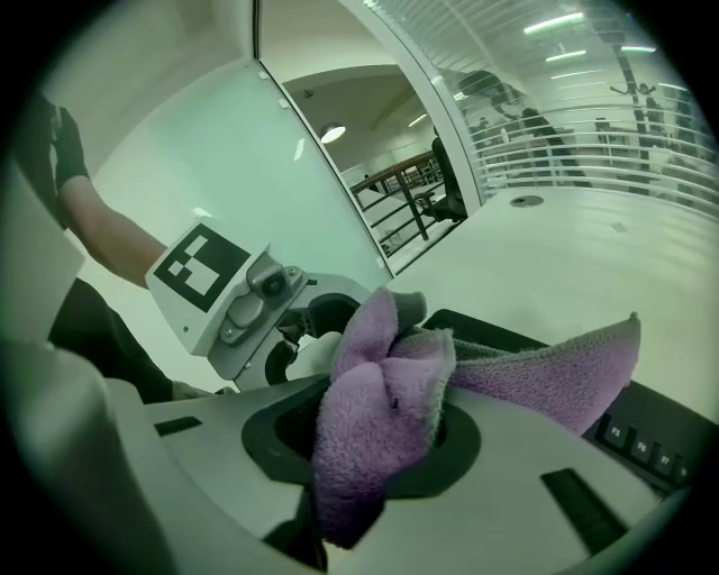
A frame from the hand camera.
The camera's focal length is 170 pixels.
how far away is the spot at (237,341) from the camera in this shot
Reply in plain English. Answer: The distance between the lens and the spot at (237,341) is 10 centimeters.
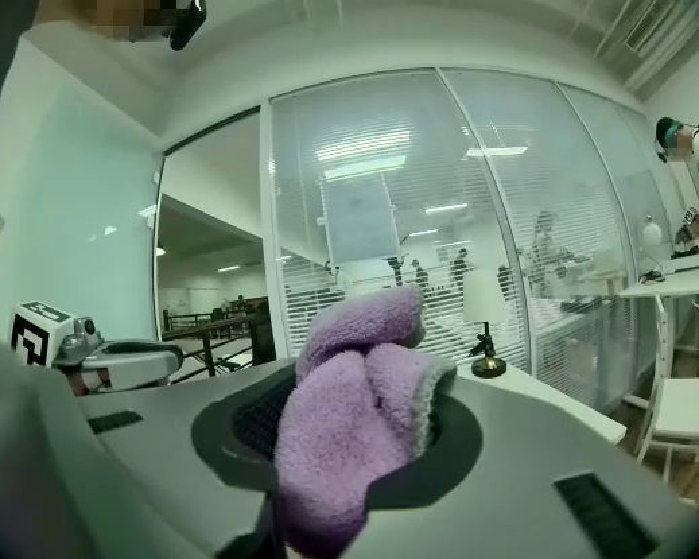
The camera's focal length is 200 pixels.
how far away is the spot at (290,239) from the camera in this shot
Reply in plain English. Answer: The distance between the lens and the spot at (290,239) is 86 centimeters.
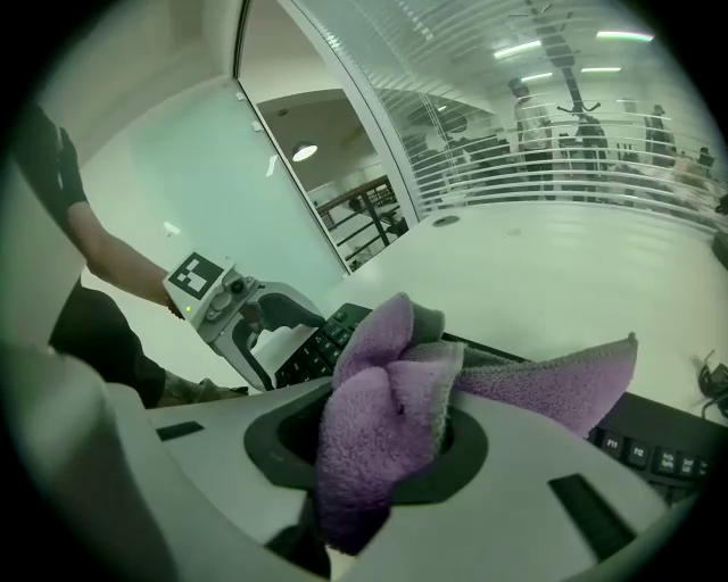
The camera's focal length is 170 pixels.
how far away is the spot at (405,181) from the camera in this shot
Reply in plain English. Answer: The distance between the lens and the spot at (405,181) is 47 centimeters.
